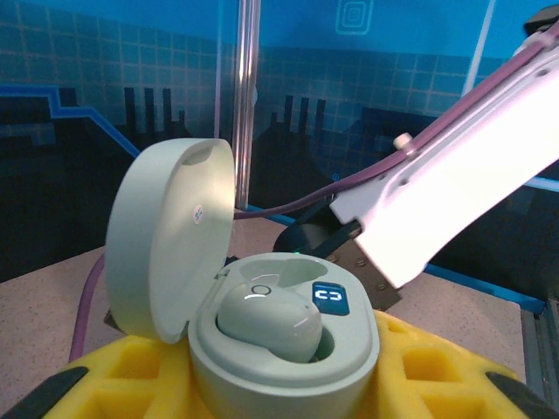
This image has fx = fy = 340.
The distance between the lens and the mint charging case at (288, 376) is 0.06 m.
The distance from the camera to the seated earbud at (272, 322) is 0.06 m.
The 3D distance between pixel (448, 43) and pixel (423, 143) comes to 0.54 m.
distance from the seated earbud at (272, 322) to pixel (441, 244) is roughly 0.17 m
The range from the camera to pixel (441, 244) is 0.20 m.
